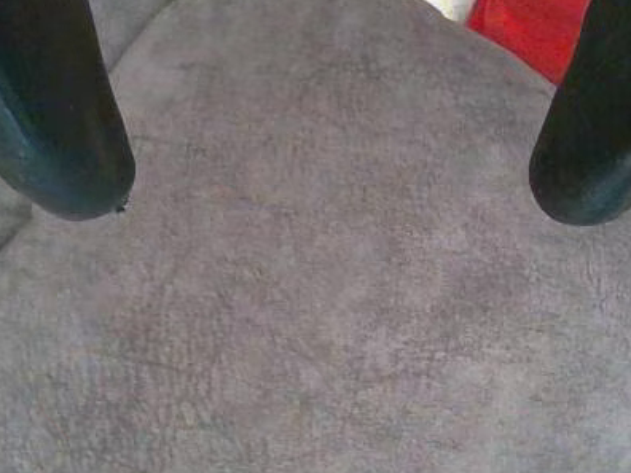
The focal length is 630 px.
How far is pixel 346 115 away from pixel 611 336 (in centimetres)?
10.7

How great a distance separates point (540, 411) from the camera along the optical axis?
19.4 centimetres

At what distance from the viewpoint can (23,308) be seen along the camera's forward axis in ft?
0.715

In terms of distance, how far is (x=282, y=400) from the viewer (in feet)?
0.622

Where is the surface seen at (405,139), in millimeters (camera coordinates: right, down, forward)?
(27, -29, 186)

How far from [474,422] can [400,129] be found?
0.092m

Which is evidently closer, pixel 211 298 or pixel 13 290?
pixel 211 298

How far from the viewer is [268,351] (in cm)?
18.8

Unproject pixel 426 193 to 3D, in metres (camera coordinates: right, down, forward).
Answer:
(0.033, -0.013, 0.184)

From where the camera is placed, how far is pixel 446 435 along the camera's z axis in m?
0.191

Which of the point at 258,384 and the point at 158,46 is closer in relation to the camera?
the point at 258,384

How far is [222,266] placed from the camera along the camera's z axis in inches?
7.50

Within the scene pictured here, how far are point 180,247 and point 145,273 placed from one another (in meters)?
0.014

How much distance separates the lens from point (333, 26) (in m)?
0.201

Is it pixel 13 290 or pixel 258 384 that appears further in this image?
pixel 13 290

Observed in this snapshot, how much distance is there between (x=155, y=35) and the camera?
22.7cm

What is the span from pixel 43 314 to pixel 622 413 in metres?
0.195

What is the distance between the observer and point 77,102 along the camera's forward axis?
0.251 feet

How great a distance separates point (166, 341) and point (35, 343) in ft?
0.168

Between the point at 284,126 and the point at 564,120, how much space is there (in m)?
0.112

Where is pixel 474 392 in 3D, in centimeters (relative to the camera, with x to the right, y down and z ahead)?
(4.8, 4.7, 18.9)
